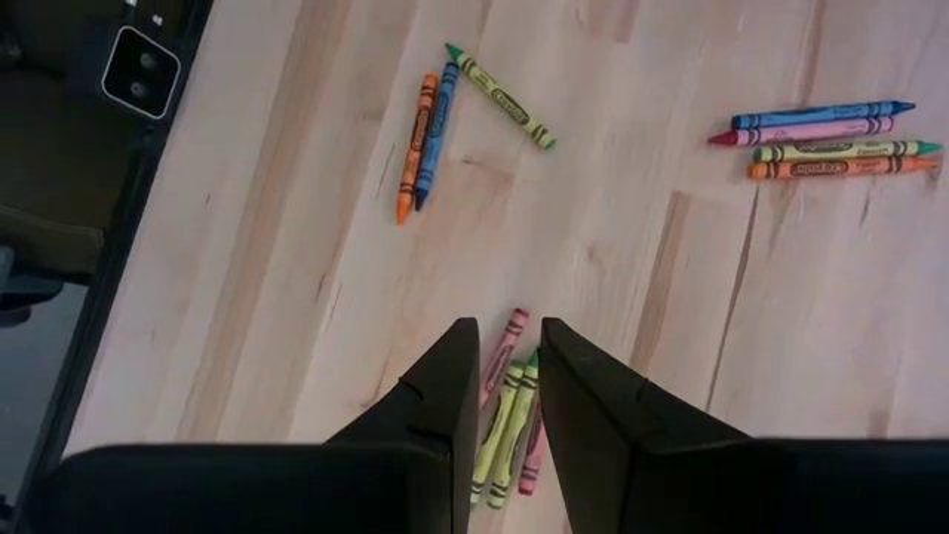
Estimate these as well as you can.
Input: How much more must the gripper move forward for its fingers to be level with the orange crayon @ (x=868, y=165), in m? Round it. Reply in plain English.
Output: The gripper's remaining advance to be level with the orange crayon @ (x=868, y=165) is 0.16 meters.
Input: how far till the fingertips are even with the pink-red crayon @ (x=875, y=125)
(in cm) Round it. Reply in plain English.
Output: Measured along the approach axis, the fingertips are short of the pink-red crayon @ (x=875, y=125) by 17 centimeters.
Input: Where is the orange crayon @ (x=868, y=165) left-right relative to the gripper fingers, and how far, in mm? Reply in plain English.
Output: Lining my fingers up with the orange crayon @ (x=868, y=165) takes a sideways move of 199 millimeters right.
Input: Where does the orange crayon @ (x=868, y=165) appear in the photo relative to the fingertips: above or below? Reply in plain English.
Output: In the photo, the orange crayon @ (x=868, y=165) is above the fingertips.
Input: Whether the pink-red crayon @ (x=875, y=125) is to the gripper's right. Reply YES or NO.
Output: YES.
